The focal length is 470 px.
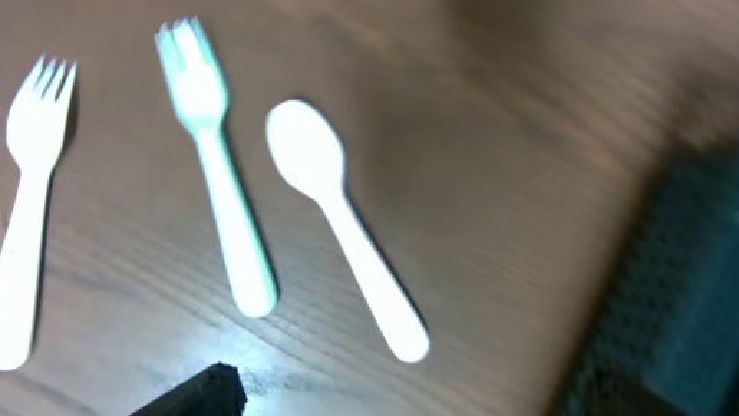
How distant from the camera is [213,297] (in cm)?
26.5

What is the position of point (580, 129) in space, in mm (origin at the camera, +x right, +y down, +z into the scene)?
(130, -48, 278)

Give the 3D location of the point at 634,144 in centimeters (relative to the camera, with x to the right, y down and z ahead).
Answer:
(16.6, -4.0, 27.9)

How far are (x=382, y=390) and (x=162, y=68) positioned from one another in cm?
21.9

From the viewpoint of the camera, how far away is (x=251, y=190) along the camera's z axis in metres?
0.267

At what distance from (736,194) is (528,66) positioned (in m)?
0.157

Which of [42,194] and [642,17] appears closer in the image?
[42,194]

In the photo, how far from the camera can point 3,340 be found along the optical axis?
0.257 metres

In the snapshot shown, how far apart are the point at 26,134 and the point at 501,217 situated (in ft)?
0.865

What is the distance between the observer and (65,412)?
0.259m

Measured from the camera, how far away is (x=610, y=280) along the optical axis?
27.1cm

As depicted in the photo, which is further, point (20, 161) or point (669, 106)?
point (669, 106)

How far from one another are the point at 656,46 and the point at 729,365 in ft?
0.682

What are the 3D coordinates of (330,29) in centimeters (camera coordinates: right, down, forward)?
(-2.2, -10.2, 27.2)

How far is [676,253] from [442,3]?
20.7 cm

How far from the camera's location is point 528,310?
273mm

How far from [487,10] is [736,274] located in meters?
0.229

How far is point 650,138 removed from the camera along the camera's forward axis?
280 mm

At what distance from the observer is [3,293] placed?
0.846 ft

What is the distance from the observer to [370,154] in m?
0.271
